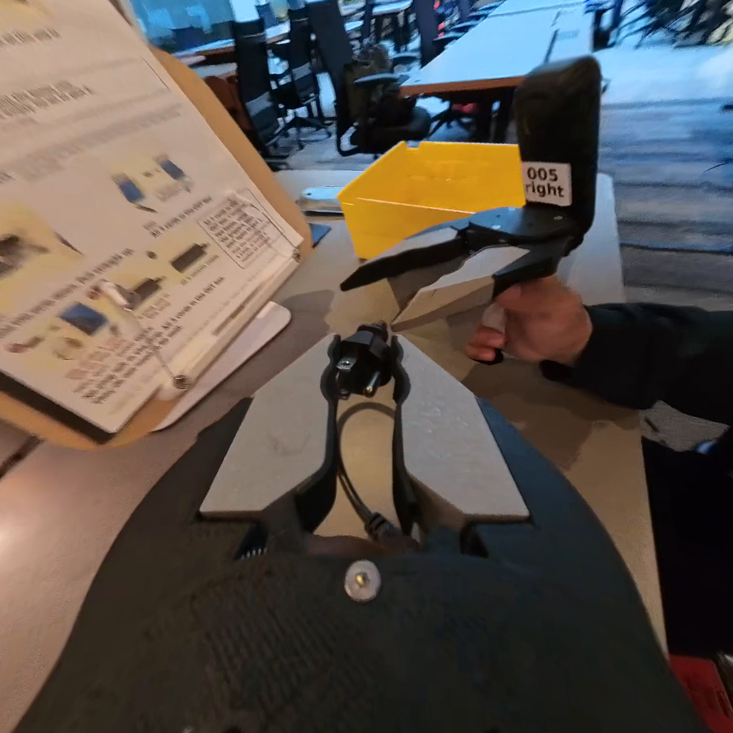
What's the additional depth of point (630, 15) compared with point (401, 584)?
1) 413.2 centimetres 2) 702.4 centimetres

1

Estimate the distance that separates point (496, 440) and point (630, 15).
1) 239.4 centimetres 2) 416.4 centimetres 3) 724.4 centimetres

3

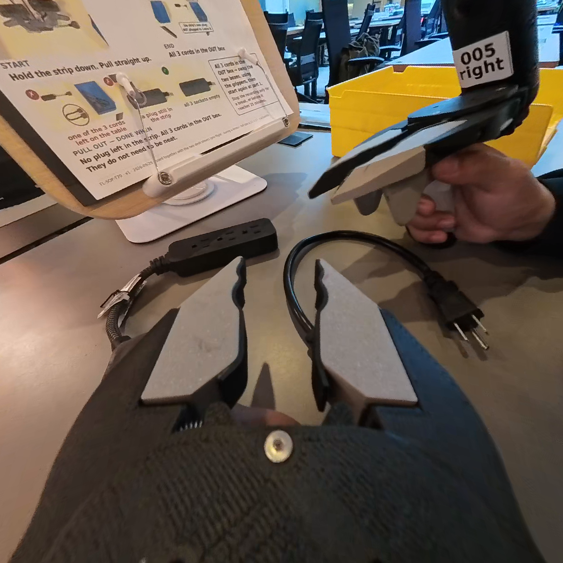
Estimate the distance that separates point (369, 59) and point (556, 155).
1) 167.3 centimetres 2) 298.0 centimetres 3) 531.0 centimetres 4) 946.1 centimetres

1

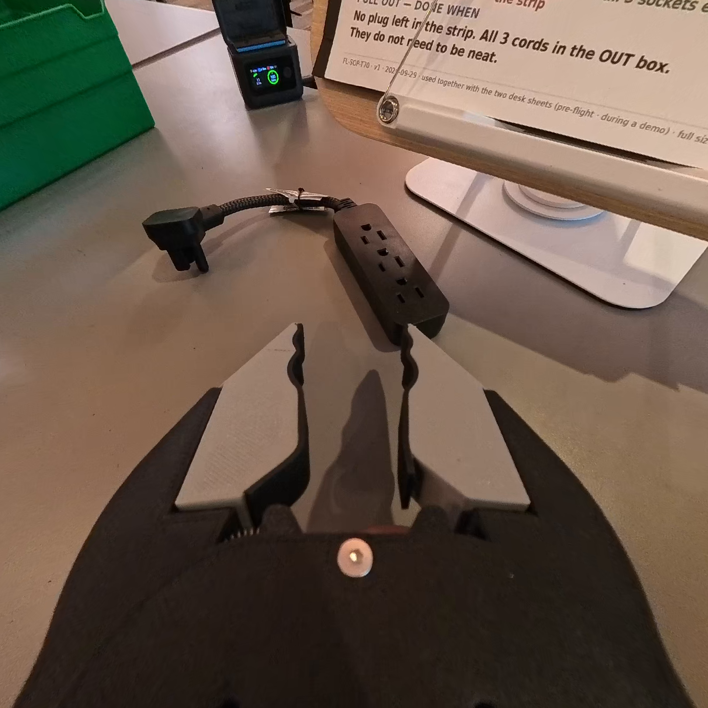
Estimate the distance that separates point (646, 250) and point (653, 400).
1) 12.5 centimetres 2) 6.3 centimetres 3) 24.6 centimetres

1

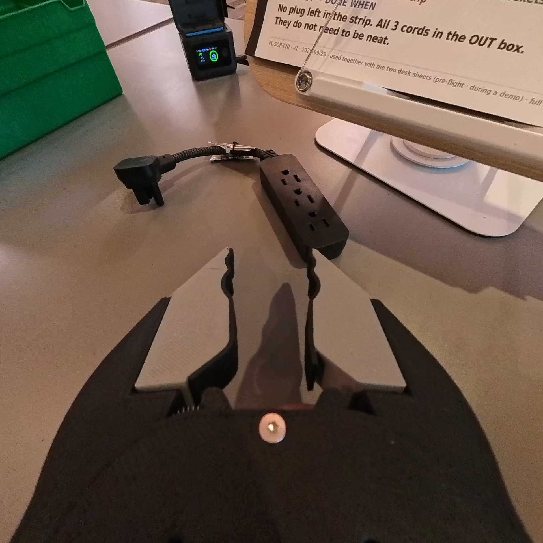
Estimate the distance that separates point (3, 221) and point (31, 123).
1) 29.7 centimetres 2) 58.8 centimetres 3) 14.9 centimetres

3

